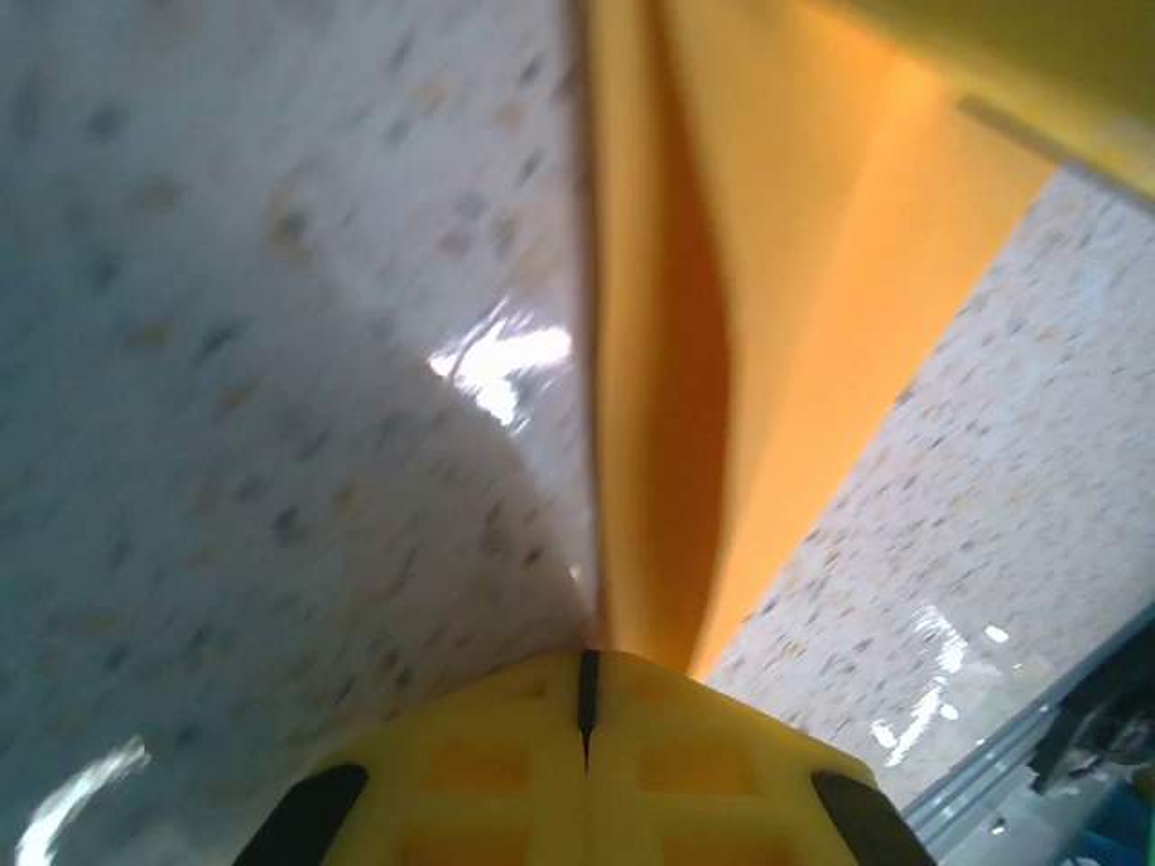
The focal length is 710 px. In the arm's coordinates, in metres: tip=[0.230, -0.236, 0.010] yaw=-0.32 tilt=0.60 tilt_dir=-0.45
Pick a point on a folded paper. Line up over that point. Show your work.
Folded paper: pixel (668, 361)
Spot straight below the gripper: (577, 678)
Error right in the image: about 0.011 m
Error up in the image: about 0.045 m
Image right, in the arm's axes = (cos(yaw), sin(yaw)) = (cos(-0.32), sin(-0.32)) = (0.949, -0.315)
Image up, in the arm's axes = (-sin(yaw), cos(yaw)) = (0.315, 0.949)
Move = error right * image right + error up * image up = 0.011 * (0.949, -0.315) + 0.045 * (0.315, 0.949) = (0.025, 0.039) m
New position = tip + move = (0.230, -0.236) + (0.025, 0.039) = (0.255, -0.197) m
Distance to move = sqrt(0.025^2 + 0.039^2) = 0.046 m
Lined up already (within 0.02 m)? 0.046 >= 0.02, so no
